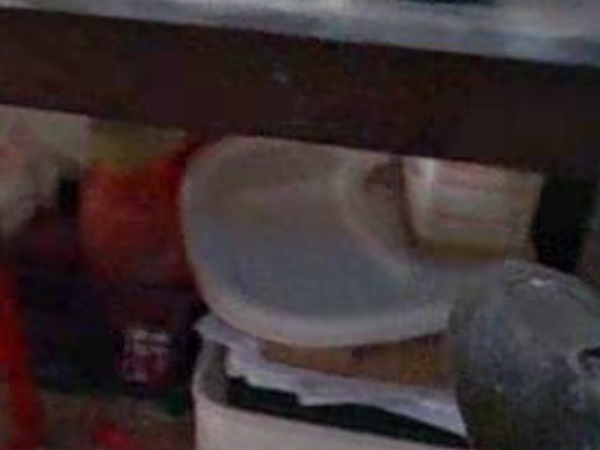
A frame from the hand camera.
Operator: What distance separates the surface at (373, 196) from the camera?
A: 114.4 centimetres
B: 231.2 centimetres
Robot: A
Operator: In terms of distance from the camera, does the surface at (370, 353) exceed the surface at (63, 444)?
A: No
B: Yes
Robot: A
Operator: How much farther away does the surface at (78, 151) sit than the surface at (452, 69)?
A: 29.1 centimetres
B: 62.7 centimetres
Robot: B
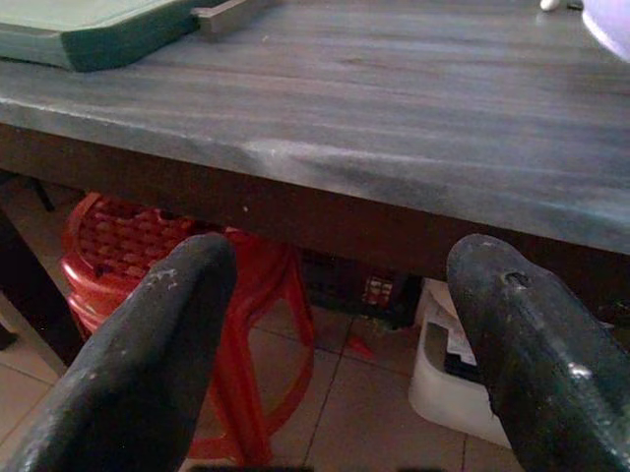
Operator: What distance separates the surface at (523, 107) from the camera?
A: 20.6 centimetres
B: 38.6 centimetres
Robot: A
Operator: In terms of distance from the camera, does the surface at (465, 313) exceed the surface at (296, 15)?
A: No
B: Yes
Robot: A
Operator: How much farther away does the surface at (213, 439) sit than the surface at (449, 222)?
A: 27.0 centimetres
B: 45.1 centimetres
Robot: B
